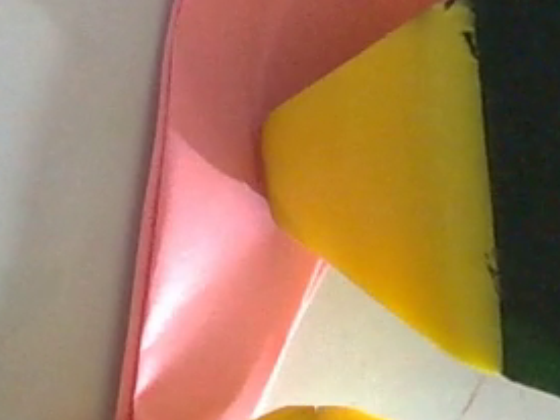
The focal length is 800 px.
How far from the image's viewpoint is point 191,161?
9.7 centimetres

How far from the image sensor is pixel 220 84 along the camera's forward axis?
0.10m

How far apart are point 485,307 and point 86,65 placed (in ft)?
0.16

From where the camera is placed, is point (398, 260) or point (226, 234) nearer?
point (398, 260)

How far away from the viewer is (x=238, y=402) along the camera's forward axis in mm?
106

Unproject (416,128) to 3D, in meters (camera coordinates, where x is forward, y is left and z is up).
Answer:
(0.074, -0.013, 0.008)

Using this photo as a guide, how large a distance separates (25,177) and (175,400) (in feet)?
0.11

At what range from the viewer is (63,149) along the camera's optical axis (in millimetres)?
88

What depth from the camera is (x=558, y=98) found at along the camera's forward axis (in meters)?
0.07

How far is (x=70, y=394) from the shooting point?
93 mm

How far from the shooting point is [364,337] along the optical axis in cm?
11.9

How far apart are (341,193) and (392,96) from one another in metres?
0.01

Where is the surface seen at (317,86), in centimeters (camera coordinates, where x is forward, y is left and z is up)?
(8.7, -0.4, 1.4)

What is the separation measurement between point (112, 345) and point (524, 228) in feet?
0.16

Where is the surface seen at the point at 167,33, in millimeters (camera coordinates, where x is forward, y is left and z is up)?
(94, 13, 21)

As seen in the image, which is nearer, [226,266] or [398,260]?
[398,260]

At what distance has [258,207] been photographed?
0.342 feet

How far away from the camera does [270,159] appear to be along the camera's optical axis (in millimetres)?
99
